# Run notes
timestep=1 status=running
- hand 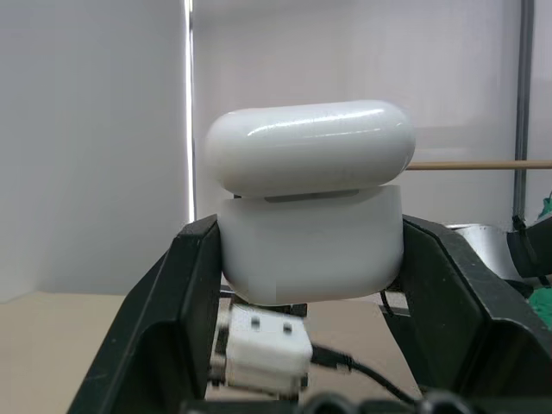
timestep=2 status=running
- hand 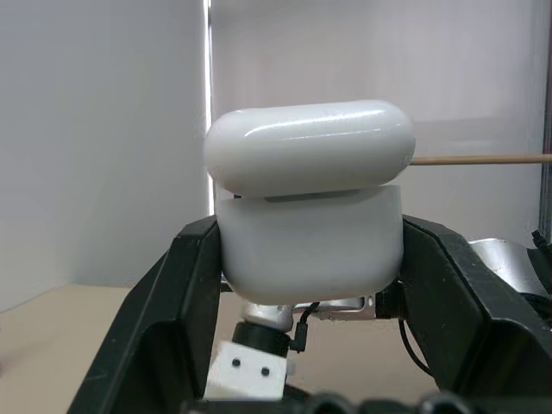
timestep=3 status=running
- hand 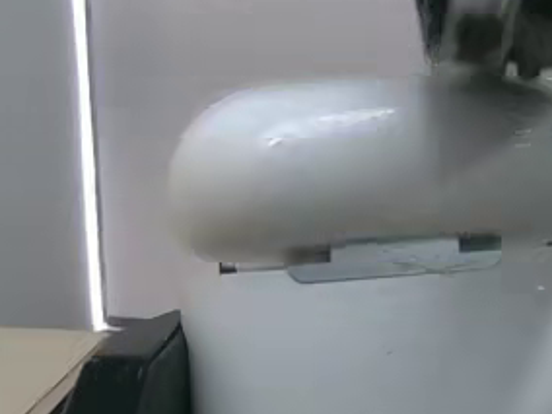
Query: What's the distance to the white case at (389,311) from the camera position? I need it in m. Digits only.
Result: 0.083
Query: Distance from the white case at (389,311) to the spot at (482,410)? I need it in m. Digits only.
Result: 0.015
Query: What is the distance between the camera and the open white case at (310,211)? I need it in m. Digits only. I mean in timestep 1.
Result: 0.087
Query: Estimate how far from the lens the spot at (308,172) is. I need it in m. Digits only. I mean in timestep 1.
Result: 0.077
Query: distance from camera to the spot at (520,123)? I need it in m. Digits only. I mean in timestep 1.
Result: 0.898
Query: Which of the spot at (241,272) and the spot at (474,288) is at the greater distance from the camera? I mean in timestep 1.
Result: spot at (241,272)
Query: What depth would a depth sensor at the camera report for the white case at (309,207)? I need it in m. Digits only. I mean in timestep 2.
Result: 0.086
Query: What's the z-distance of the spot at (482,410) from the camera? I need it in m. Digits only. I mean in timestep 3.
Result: 0.082
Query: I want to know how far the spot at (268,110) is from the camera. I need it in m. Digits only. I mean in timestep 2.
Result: 0.080
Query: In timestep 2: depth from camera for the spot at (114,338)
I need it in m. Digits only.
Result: 0.061
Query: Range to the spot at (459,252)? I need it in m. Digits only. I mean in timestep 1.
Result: 0.070
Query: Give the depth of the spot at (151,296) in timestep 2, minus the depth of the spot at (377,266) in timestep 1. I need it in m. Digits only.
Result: -0.023
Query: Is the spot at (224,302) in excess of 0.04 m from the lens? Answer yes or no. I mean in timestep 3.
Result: yes
